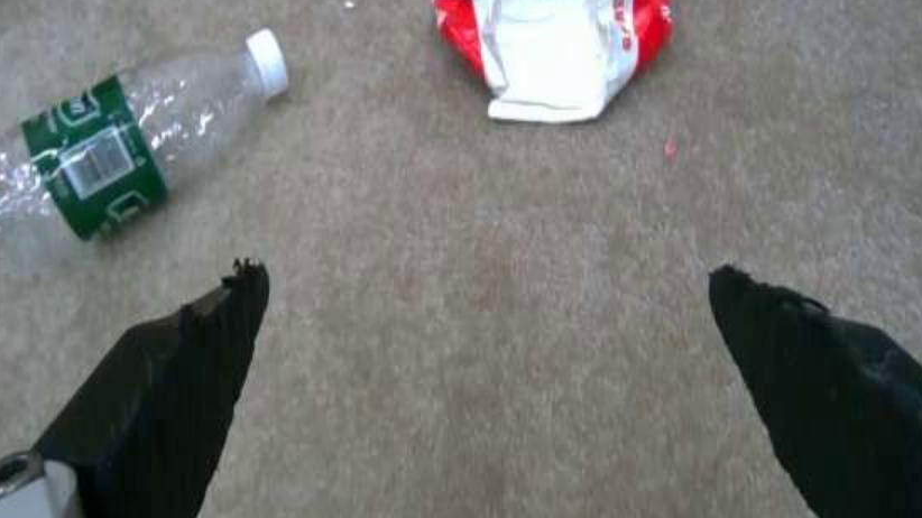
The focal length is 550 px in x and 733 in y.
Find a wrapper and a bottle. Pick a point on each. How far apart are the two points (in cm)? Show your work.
Wrapper: at (554, 28), depth ≈ 34.7 cm
Bottle: at (123, 150), depth ≈ 32.0 cm
Offset in the image plane ≈ 26.5 cm
Depth offset = 34.7 - 32.0 = 2.7 cm
Distance = √(offset in the image plane² + depth offset²) = √(26.5² + 2.7²) = 26.6 cm
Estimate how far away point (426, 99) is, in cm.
37.8
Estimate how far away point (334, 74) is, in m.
0.399
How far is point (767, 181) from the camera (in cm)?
31.9
